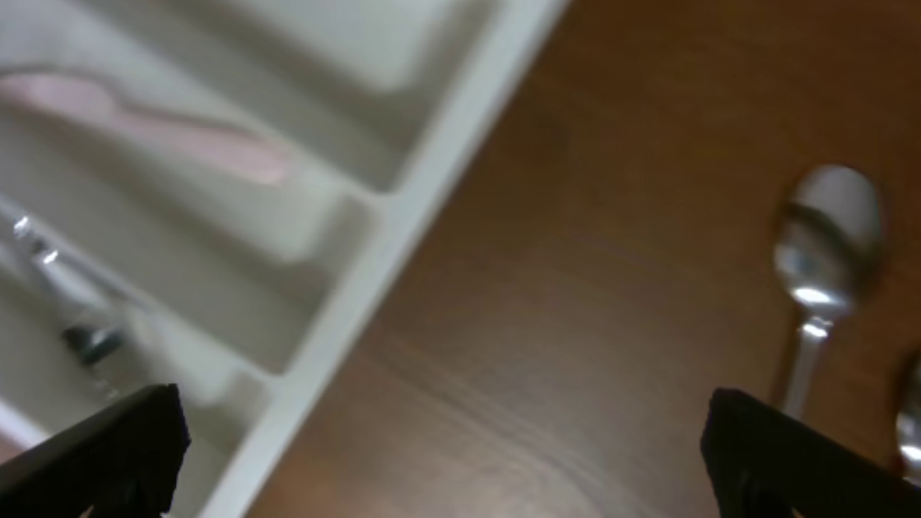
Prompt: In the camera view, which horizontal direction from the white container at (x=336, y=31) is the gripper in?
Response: right

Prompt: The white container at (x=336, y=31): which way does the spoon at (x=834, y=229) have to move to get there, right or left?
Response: left

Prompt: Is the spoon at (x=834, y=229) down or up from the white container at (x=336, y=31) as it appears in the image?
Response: down

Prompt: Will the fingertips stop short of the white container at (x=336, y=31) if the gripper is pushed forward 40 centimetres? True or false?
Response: false

